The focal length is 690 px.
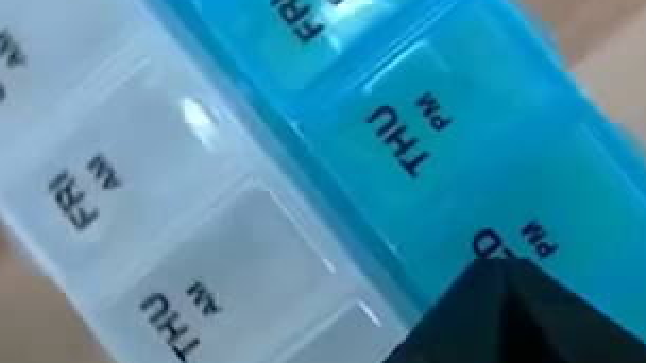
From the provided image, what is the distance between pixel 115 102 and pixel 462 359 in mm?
82

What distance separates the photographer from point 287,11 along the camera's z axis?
12.0 centimetres

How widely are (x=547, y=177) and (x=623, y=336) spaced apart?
0.043m

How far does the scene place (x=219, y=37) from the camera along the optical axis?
123 millimetres

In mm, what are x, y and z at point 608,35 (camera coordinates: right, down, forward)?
(60, -31, 137)

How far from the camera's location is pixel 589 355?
69 mm

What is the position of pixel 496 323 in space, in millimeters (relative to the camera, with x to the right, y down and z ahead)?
(20, 17, 79)

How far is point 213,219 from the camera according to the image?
12.3cm

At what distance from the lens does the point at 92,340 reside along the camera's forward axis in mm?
160

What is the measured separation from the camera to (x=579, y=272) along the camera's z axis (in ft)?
0.363

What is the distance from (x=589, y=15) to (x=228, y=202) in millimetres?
83

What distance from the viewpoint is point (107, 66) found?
0.128 m

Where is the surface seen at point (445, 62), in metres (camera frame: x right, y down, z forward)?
(0.021, -0.020, 0.115)

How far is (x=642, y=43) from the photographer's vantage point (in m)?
0.136

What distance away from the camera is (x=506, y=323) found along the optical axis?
84mm
